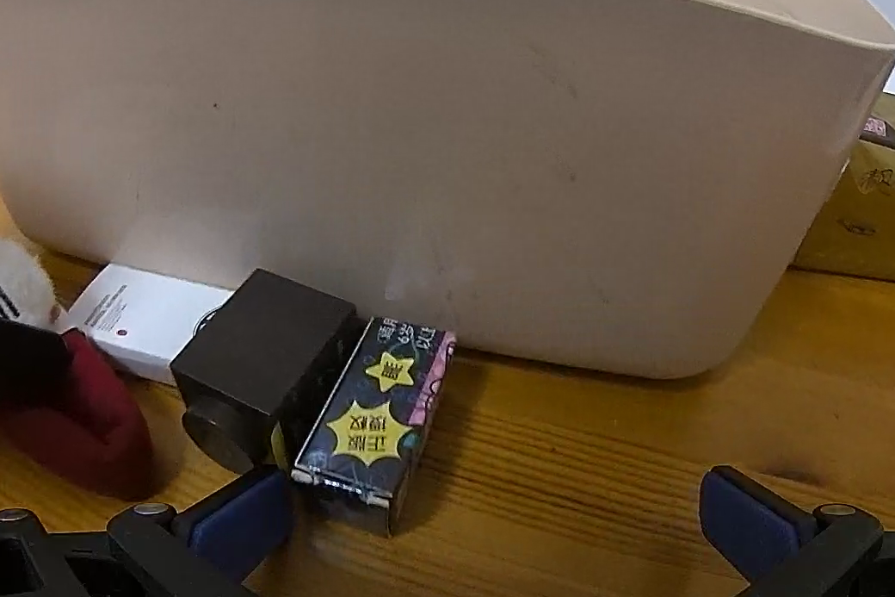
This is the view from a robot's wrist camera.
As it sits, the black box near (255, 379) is 0.031 metres tall.
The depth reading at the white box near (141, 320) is 0.169 metres.
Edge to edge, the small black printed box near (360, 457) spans 0.025 metres.
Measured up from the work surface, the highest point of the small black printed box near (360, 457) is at 0.024 metres.
